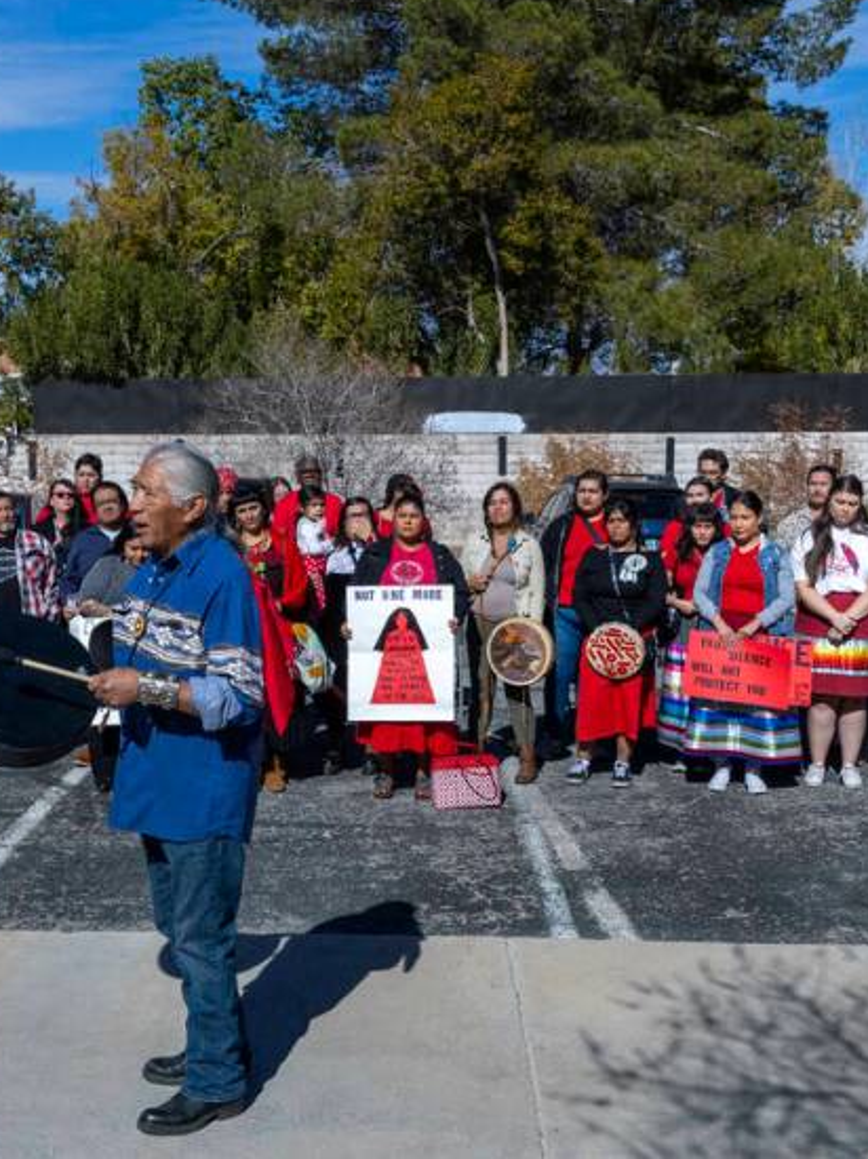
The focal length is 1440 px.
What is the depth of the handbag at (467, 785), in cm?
780.5
